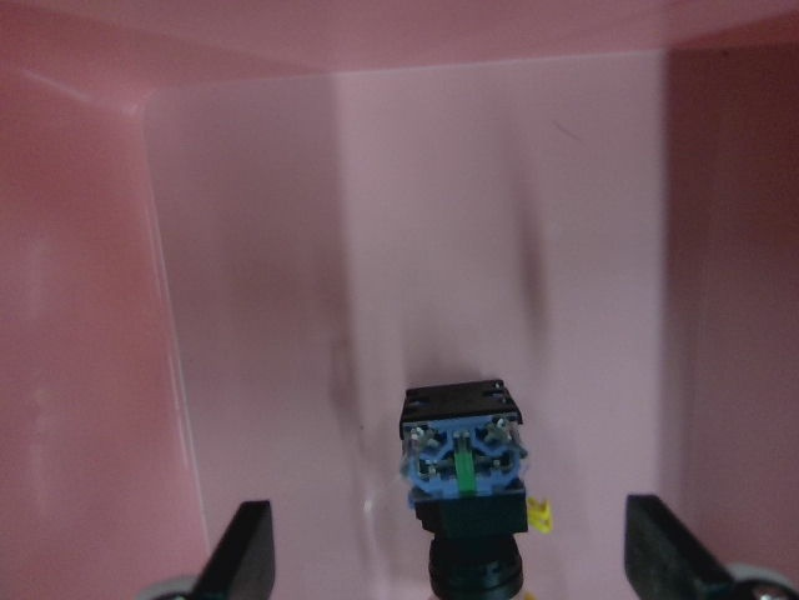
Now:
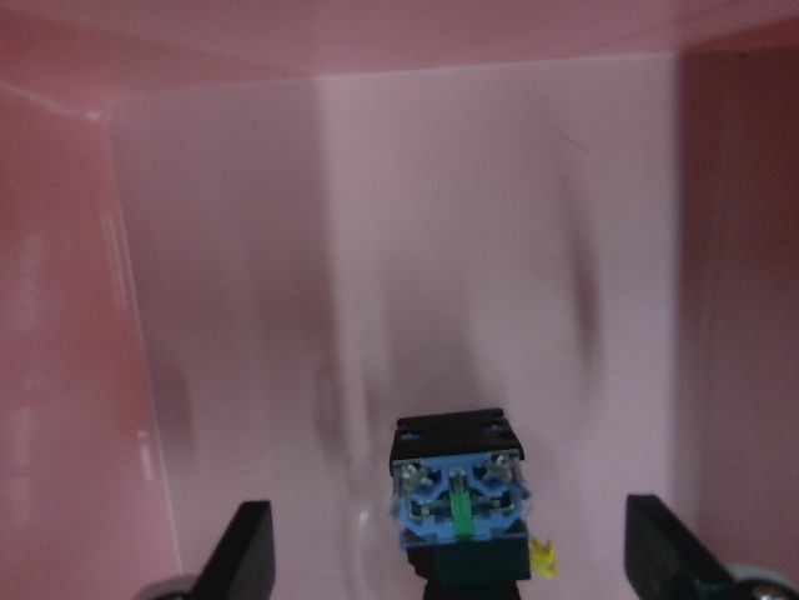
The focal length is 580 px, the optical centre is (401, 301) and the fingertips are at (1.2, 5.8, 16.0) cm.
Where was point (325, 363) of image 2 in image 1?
[339, 339]
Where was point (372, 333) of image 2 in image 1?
[383, 312]
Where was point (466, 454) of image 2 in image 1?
[469, 417]
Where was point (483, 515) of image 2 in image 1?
[484, 473]
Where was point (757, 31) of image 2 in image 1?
[741, 30]
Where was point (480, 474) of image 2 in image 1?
[481, 435]
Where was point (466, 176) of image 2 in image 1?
[470, 167]
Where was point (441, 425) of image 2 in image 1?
[446, 394]
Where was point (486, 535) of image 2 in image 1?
[487, 491]
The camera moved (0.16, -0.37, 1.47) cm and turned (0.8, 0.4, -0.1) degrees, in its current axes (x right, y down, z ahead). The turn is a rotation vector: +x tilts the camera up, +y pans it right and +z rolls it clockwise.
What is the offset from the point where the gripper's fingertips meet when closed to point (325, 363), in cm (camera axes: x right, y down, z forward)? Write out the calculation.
Match in image 1: (339, 339)
Lens distortion: small
Corrected for the turn = (339, 339) rotated by (-0.8, -0.4, 0.1) degrees = (335, 347)
Parallax in y = 347 − 363 = -16 px
Pixels from centre = 347 − 301 = 46 px
Depth = (focal length × move down − pixels from centre × move ahead) / parallax = (580 × (-0.37) − 46 × 1.47) / (-16) = (-214.6 − 67.62) / (-16) = -282.22 / (-16) = 17.6 cm
Right of the camera = (x − centre x) × depth / focal length = (325 − 401) × 17.6 / 580 = -2.3 cm
Down from the camera = (y − centre y) × depth / focal length = (363 − 301) × 17.6 / 580 = 1.9 cm
From the fingertips = (right, down, depth) − fingertips = (-2.3, 1.9, 17.6) − (1.2, 5.8, 16.0) = (-3.5, -3.9, 1.6) cm
If I closed now, would that point be between the fingertips? no
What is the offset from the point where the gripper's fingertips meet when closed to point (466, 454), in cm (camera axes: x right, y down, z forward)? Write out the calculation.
Match in image 1: (469, 417)
Lens distortion: small
Corrected for the turn = (469, 417) rotated by (-0.8, -0.4, 0.1) degrees = (465, 425)
Parallax in y = 425 − 454 = -29 px
Pixels from centre = 425 − 301 = 124 px
Depth = (focal length × move down − pixels from centre × move ahead) / parallax = (580 × (-0.37) − 124 × 1.47) / (-29) = (-214.6 − 182.28) / (-29) = -396.88 / (-29) = 13.7 cm
Right of the camera = (x − centre x) × depth / focal length = (466 − 401) × 13.7 / 580 = 1.5 cm
Down from the camera = (y − centre y) × depth / focal length = (454 − 301) × 13.7 / 580 = 3.6 cm
From the fingertips = (right, down, depth) − fingertips = (1.5, 3.6, 13.7) − (1.2, 5.8, 16.0) = (0.3, -2.2, -2.3) cm
If I closed now, would that point be between the fingertips? no
